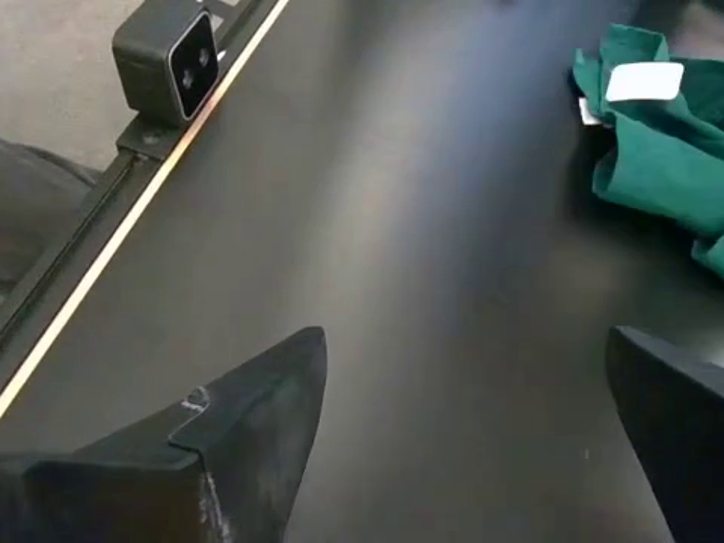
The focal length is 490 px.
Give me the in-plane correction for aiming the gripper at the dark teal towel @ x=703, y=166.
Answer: Right: 0.172 m and up: 0.007 m.
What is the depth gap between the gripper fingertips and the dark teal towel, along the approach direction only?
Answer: 0.240 m.
